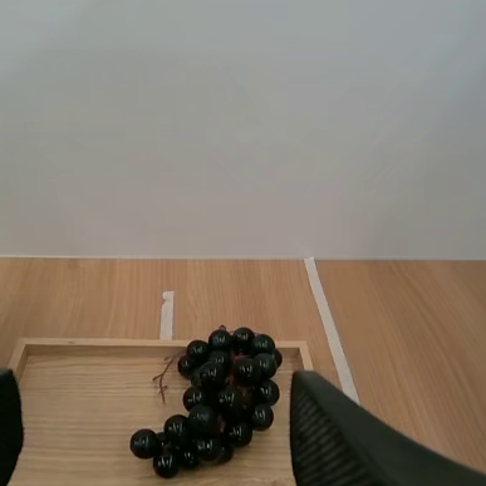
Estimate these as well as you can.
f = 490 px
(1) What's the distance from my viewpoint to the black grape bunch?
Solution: 35 cm
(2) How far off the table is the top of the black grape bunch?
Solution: 7 cm
